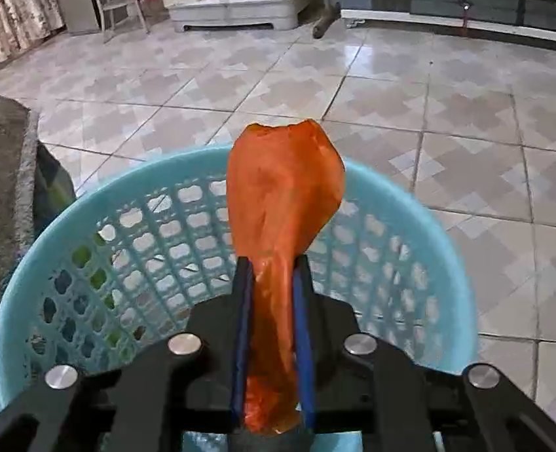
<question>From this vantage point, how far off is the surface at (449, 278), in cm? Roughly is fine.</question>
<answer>The surface at (449, 278) sits about 18 centimeters away.</answer>
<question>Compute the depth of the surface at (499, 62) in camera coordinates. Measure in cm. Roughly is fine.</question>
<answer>Roughly 133 centimeters.</answer>
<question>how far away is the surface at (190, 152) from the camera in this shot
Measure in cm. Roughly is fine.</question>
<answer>About 27 centimeters from the camera.</answer>
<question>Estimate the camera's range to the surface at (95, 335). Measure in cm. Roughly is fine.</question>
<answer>Maybe 26 centimeters.</answer>
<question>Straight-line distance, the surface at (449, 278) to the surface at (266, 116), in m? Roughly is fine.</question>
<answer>Around 1.13 meters.</answer>
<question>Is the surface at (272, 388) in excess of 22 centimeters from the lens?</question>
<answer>No</answer>
